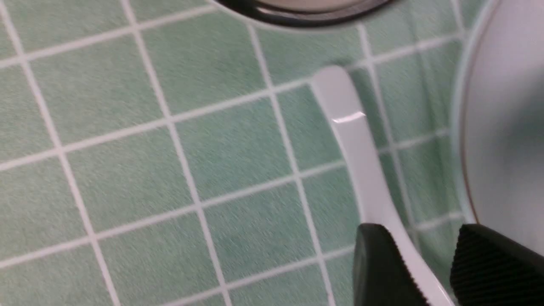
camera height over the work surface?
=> The camera is at 6.7 inches.
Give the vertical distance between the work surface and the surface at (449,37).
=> Its height is 0.0 inches.
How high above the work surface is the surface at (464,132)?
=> Its height is 0.6 inches.
